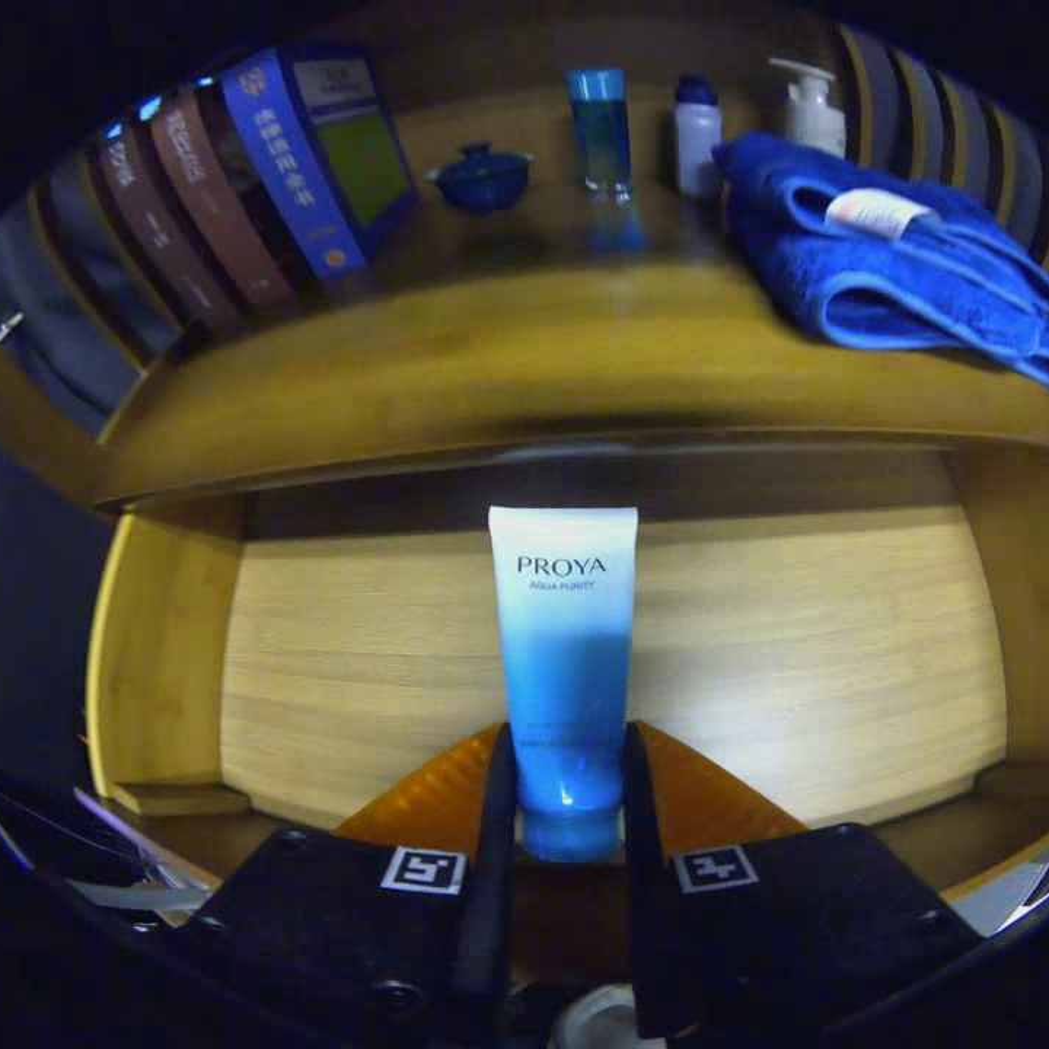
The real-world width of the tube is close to 30 millimetres.
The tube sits 109 millimetres from the camera.
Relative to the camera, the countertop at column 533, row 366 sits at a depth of 154 millimetres.
